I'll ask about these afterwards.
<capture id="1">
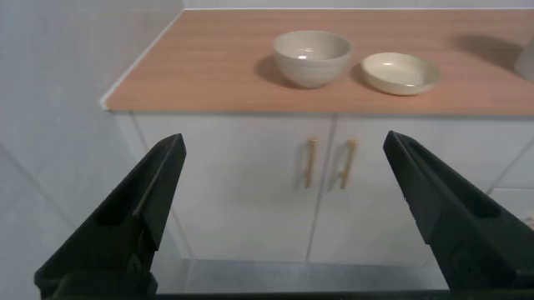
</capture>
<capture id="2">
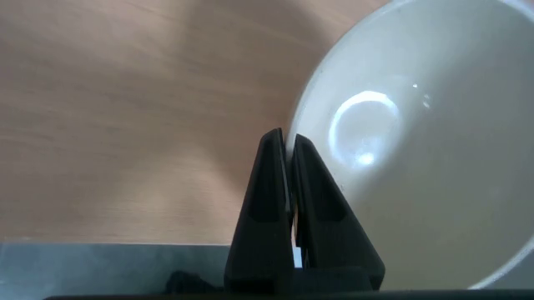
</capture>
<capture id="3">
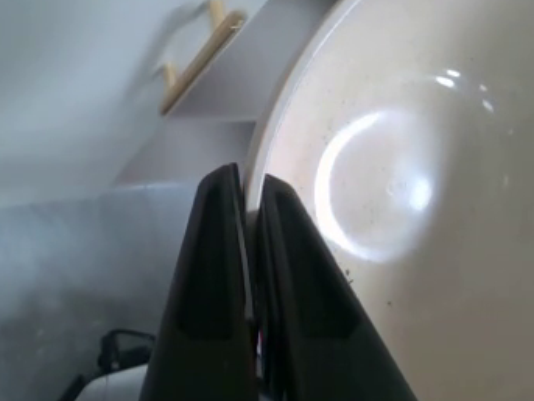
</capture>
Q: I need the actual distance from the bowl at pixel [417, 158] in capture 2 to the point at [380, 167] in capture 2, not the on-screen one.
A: ~22 millimetres
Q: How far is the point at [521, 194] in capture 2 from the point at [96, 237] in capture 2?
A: ~202 millimetres
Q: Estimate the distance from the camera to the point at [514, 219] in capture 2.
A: ~130 millimetres
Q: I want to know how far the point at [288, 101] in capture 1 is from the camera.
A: ~463 millimetres
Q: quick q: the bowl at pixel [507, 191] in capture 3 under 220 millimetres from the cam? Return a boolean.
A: true
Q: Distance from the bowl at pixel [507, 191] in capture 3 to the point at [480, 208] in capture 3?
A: ~9 millimetres
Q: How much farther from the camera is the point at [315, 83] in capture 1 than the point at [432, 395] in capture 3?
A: 317 millimetres
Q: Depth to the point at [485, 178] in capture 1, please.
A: ~602 millimetres
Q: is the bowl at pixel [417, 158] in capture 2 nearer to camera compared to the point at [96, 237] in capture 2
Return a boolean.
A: false
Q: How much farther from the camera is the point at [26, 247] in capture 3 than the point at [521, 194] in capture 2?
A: 719 millimetres
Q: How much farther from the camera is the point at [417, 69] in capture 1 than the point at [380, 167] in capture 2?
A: 380 millimetres
